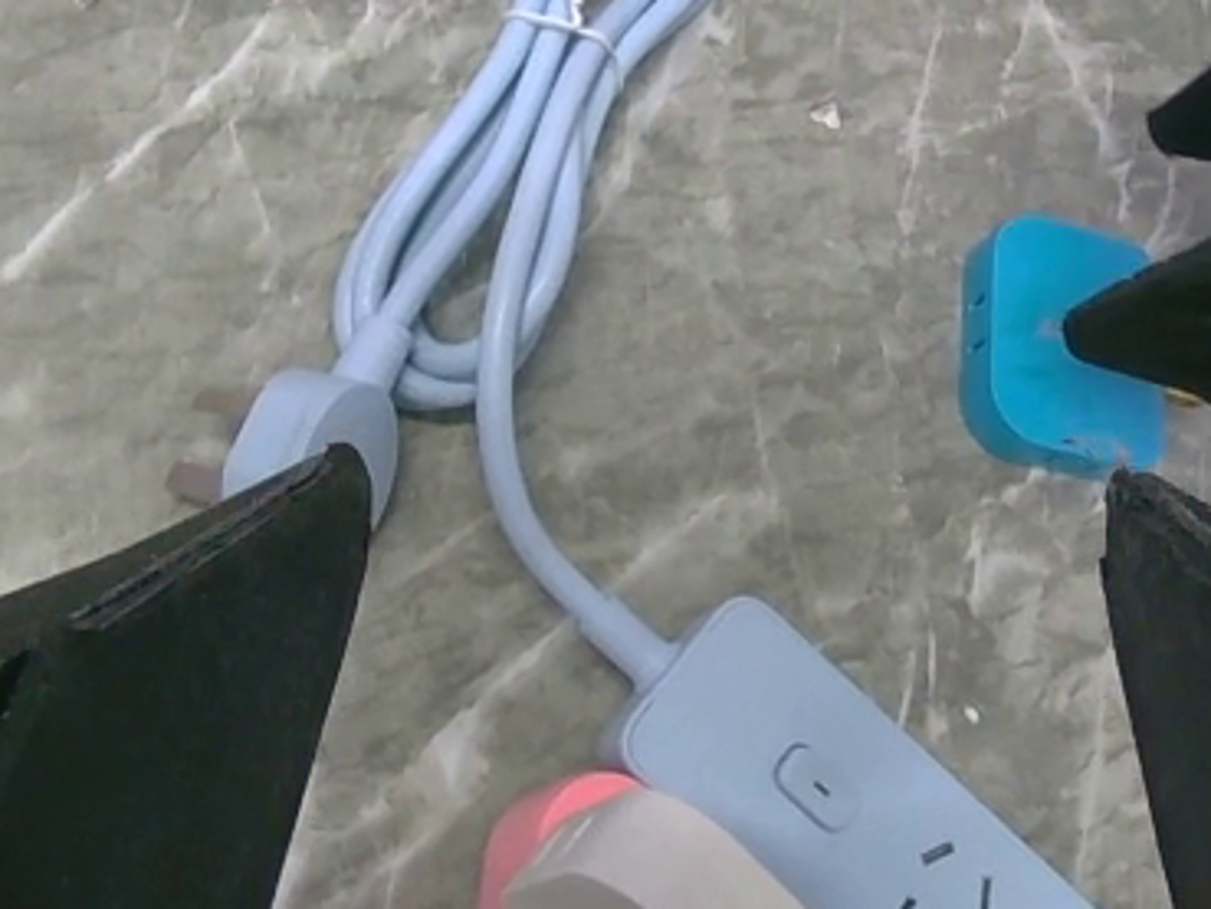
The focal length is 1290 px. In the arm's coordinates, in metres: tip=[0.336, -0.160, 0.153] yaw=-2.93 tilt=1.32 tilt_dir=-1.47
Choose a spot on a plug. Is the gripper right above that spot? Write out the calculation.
Plug: at (310, 411)
Where the gripper would land: (486, 670)
Gap right in the image ≈ -0.044 m
Gap up in the image ≈ 0.037 m
Image right, in the arm's axes = (cos(yaw), sin(yaw)) = (cos(-2.93), sin(-2.93)) = (-0.978, -0.210)
Image up, in the arm's axes = (-sin(yaw), cos(yaw)) = (0.210, -0.978)
Move = gap right × image right + gap up × image up = -0.044 × (-0.978, -0.210) + 0.037 × (0.210, -0.978) = (0.051, -0.027) m
New position = tip + move = (0.336, -0.160) + (0.051, -0.027) = (0.387, -0.187) m
Distance to move = √(0.051² + (-0.027)²) = 0.058 m
Lined up (within 0.02 m)? 0.058 ≥ 0.02, so no
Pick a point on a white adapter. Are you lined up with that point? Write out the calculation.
White adapter: at (651, 907)
Where the gripper would land: (486, 670)
Gap right in the image ≈ 0.009 m
Gap up in the image ≈ -0.045 m
Image right, in the arm's axes = (cos(yaw), sin(yaw)) = (cos(-2.93), sin(-2.93)) = (-0.978, -0.210)
Image up, in the arm's axes = (-sin(yaw), cos(yaw)) = (0.210, -0.978)
Move = gap right × image right + gap up × image up = 0.009 × (-0.978, -0.210) + (-0.045) × (0.210, -0.978) = (-0.018, 0.042) m
New position = tip + move = (0.336, -0.160) + (-0.018, 0.042) = (0.318, -0.118) m
Distance to move = √((-0.018)² + 0.042²) = 0.046 m
Lined up (within 0.02 m)? 0.046 ≥ 0.02, so no
